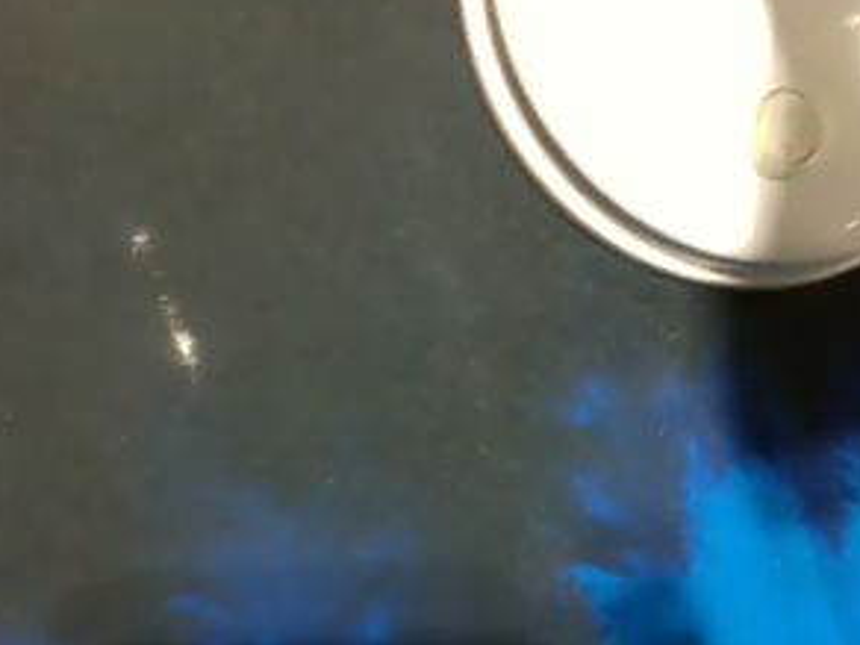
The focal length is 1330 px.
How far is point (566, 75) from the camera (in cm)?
29.6
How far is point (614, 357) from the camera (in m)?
0.322
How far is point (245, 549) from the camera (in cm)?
29.6
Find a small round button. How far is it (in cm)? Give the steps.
Location: (784, 119)
Edges: (783, 179), (792, 88)
Size in the image = √((792 − 783)² + (179 − 88)²) = 91 px
Physical size ≈ 2.1 cm
Depth = focal length × physical size ÷ size in the image = 1330 × 2.1 ÷ 91 = 30.7 cm
